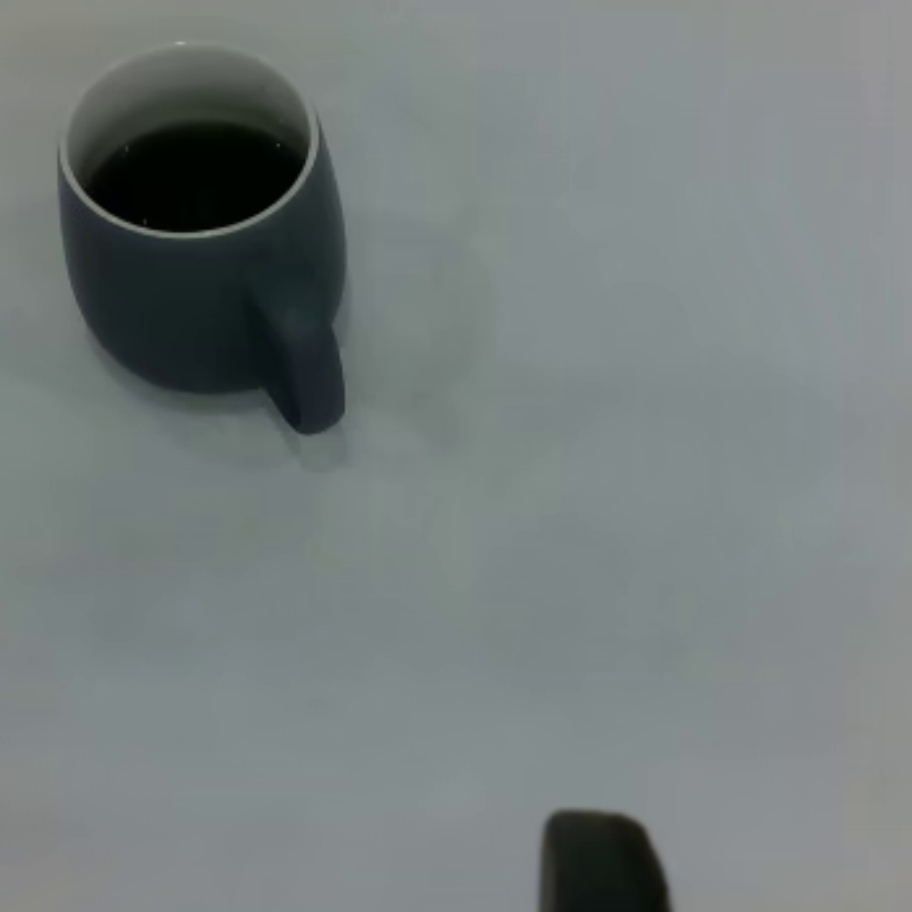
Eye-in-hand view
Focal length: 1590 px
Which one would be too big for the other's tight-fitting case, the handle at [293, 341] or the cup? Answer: The cup
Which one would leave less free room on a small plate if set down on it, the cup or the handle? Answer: The cup
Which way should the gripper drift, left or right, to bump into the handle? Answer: Left
